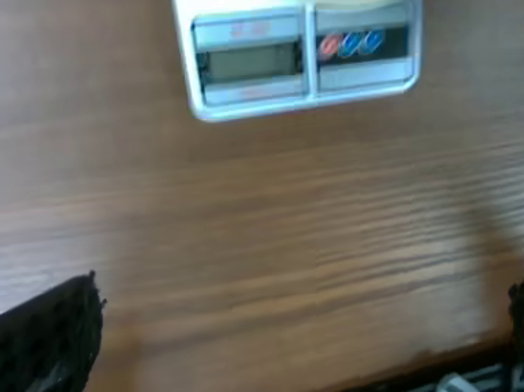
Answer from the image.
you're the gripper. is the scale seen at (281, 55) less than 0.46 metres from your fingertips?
Yes.
